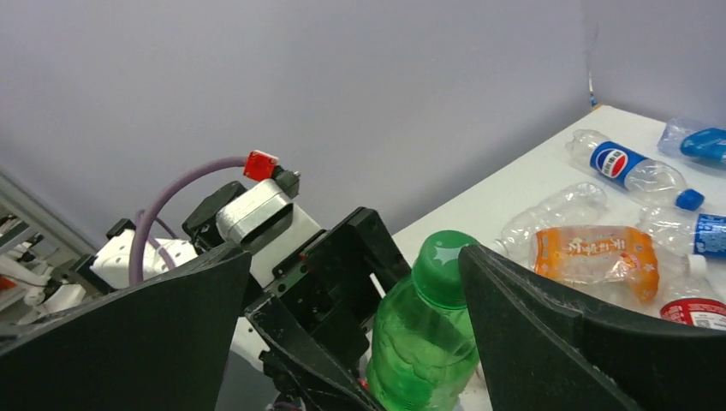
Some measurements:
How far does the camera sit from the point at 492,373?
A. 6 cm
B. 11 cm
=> B
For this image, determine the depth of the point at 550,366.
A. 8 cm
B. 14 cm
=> A
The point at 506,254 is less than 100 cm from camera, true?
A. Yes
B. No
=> A
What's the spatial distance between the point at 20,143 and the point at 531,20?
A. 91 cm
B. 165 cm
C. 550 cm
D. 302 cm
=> A
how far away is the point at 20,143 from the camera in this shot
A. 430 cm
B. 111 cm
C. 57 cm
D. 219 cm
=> C
